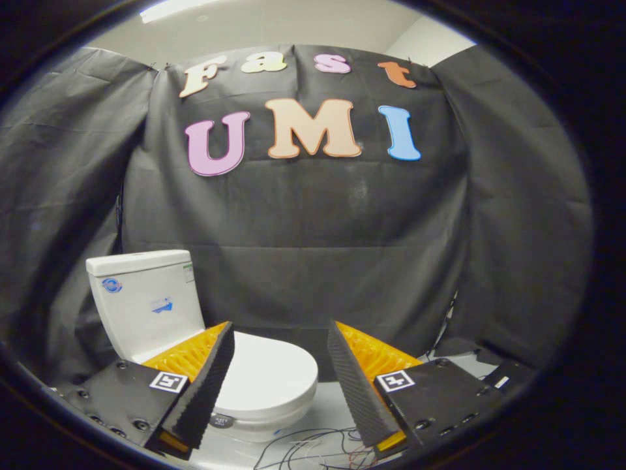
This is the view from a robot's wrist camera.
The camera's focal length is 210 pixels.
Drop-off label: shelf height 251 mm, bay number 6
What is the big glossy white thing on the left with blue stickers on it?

It is a toilet.

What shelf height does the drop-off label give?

251 mm

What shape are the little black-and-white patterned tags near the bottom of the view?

They are square.

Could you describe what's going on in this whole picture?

A wide-angle view shows two black and yellow gripper fingers reaching toward a white toilet with its lid closed. Behind it hangs a dark curtain decorated with colourful letters spelling "Fast UMI". Some thin wires lie on the pale floor.

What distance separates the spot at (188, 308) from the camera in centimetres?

56.9

